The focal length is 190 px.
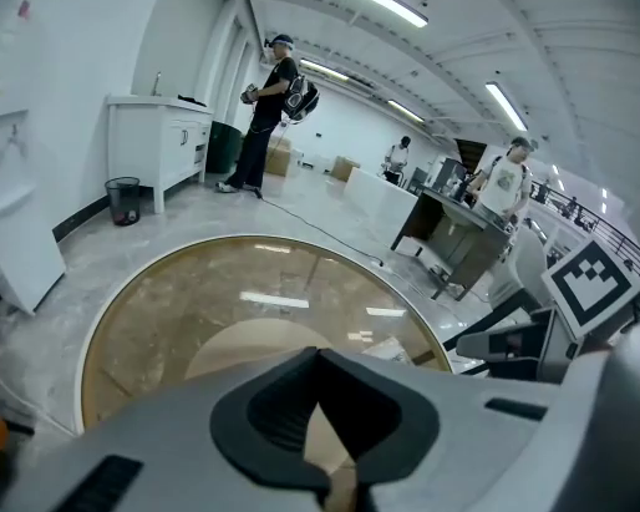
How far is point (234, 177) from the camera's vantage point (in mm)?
1839

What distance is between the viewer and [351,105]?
4.70 metres

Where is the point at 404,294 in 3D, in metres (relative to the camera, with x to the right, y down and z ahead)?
(0.642, 0.294, 1.363)

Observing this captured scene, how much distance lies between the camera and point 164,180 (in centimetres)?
108.5

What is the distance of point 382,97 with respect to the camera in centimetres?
438.4

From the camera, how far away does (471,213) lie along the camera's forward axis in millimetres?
1217

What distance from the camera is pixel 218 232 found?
4.008ft

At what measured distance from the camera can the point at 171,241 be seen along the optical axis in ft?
3.19

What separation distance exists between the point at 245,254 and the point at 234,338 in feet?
0.78

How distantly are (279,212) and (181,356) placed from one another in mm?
1658

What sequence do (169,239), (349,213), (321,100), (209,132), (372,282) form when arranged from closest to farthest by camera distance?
(372,282), (169,239), (209,132), (349,213), (321,100)

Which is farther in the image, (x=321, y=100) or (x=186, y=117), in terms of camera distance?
(x=321, y=100)

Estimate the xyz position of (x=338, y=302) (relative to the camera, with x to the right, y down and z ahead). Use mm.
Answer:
(53, 134, 539)

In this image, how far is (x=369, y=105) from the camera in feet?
15.21

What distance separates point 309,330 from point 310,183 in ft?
11.14

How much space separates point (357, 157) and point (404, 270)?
5.11 metres

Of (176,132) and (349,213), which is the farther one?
(349,213)

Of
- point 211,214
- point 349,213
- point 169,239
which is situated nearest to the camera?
point 169,239

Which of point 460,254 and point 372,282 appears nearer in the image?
point 372,282

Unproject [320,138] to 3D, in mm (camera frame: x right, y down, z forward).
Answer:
(29, -3533, 5188)

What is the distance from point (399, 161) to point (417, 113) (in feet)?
7.43

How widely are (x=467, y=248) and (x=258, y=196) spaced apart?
2.21m

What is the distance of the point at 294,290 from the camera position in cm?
53.7
